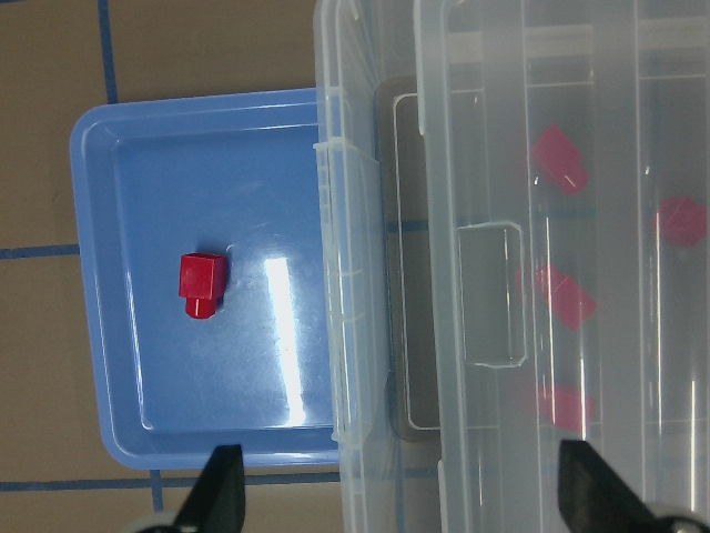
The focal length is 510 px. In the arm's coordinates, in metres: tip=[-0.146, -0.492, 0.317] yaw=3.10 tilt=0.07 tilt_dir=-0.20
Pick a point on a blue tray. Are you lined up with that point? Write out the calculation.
Blue tray: pixel (213, 174)
Spot straight below the gripper: (395, 297)
Offset right in the picture: about -0.168 m
Offset up in the picture: about 0.115 m
Picture right, in the arm's axes = (cos(yaw), sin(yaw)) = (cos(3.10), sin(3.10)) = (-0.999, 0.042)
Picture up, in the arm's axes = (-sin(yaw), cos(yaw)) = (-0.042, -0.999)
Move = offset right * picture right + offset up * picture up = -0.168 * (-0.999, 0.042) + 0.115 * (-0.042, -0.999) = (0.163, -0.122) m
Target = tip + move = (-0.146, -0.492) + (0.163, -0.122) = (0.017, -0.614) m
Distance to move = sqrt(0.163^2 + (-0.122)^2) = 0.204 m
Lined up (within 0.02 m)? 0.204 >= 0.02, so no
